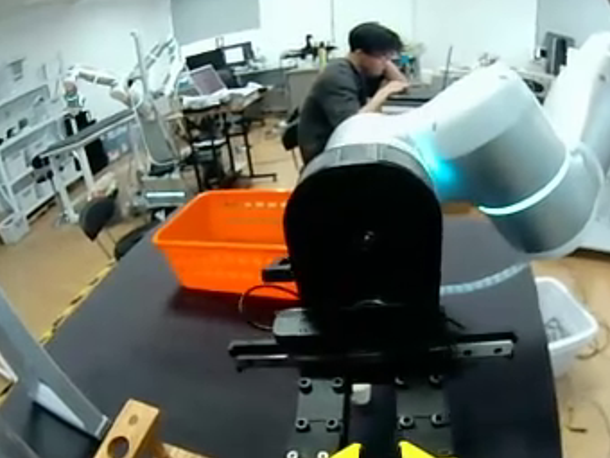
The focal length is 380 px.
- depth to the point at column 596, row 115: 26 cm
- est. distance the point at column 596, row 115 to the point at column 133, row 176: 385 cm
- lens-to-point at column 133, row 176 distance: 354 cm
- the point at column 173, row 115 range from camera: 225 cm
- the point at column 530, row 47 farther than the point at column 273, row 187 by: 110 cm
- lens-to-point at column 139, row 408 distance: 26 cm
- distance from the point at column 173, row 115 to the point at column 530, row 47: 438 cm
